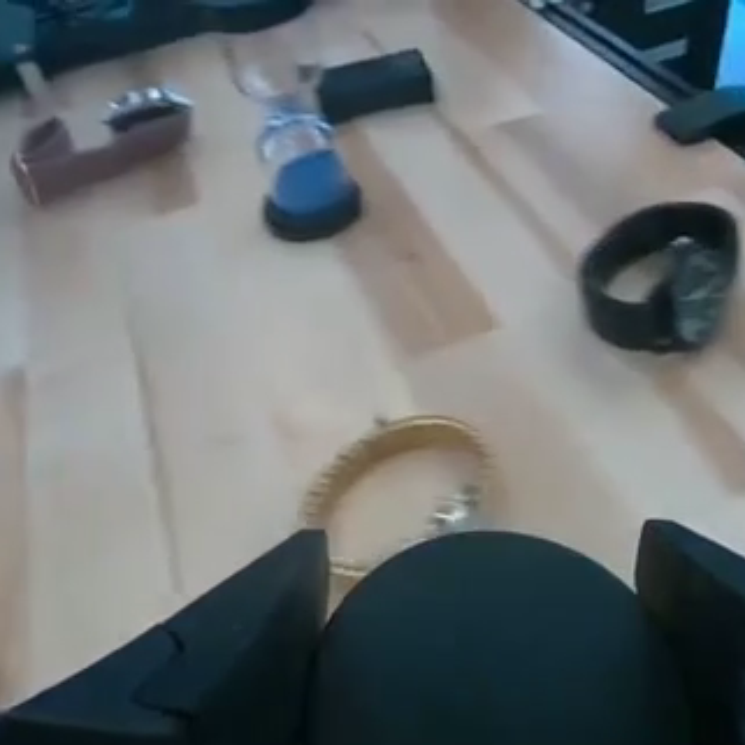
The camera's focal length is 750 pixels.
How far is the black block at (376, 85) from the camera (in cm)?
40.1
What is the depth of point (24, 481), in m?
0.259
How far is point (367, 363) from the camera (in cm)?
27.7
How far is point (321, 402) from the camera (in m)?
0.267
